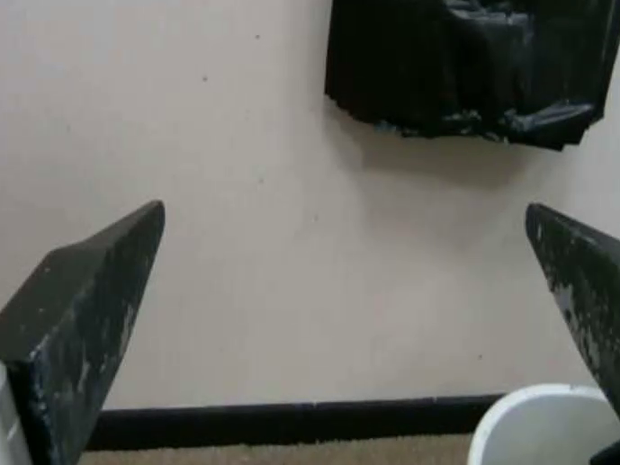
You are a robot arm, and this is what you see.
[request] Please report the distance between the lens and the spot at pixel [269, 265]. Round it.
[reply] The photo places the spot at pixel [269, 265] at a depth of 62 centimeters.
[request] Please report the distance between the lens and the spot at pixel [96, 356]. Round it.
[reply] The photo places the spot at pixel [96, 356] at a depth of 9 centimeters.
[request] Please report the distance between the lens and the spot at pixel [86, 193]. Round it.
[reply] The photo places the spot at pixel [86, 193] at a depth of 55 centimeters.
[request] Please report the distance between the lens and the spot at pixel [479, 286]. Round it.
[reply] The photo places the spot at pixel [479, 286] at a depth of 67 centimeters.
